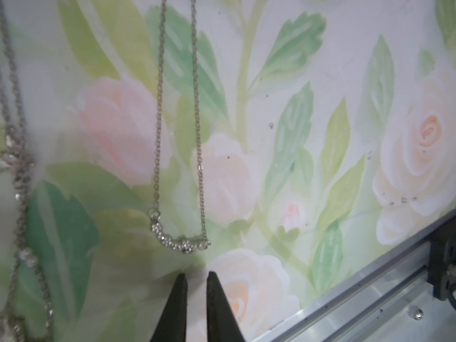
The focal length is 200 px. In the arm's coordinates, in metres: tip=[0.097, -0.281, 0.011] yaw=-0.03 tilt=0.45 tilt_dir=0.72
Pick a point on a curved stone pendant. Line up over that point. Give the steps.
Curved stone pendant: at (182, 242)
Going straight down, the gripper lands at: (195, 278)
Gap right in the picture ~ -0.007 m
Gap up in the picture ~ 0.020 m
Picture right, in the arm's axes = (cos(yaw), sin(yaw)) = (cos(-0.03), sin(-0.03)) = (1.000, -0.030)
Picture up, in the arm's axes = (-sin(yaw), cos(yaw)) = (0.030, 1.000)
Move = gap right * picture right + gap up * picture up = -0.007 * (1.000, -0.030) + 0.020 * (0.030, 1.000) = (-0.006, 0.020) m
Goal = tip + move = (0.097, -0.281) + (-0.006, 0.020) = (0.091, -0.261) m
Length of the move = sqrt((-0.006)**2 + 0.020**2) = 0.021 m
Lined up before the move (within 0.02 m)? 0.021 >= 0.02, so no
